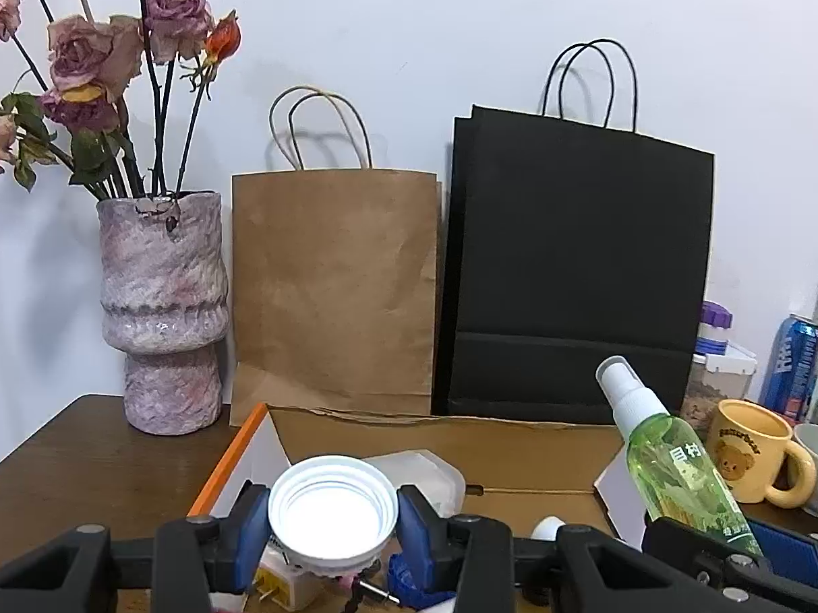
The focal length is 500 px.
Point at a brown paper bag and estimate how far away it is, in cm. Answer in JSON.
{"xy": [332, 250], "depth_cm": 48.0}
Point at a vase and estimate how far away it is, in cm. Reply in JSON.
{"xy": [163, 269], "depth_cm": 43.7}
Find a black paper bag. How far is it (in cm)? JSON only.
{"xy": [575, 229], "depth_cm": 40.1}
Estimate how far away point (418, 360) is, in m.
0.49
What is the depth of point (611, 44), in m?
0.42
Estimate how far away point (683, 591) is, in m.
0.06
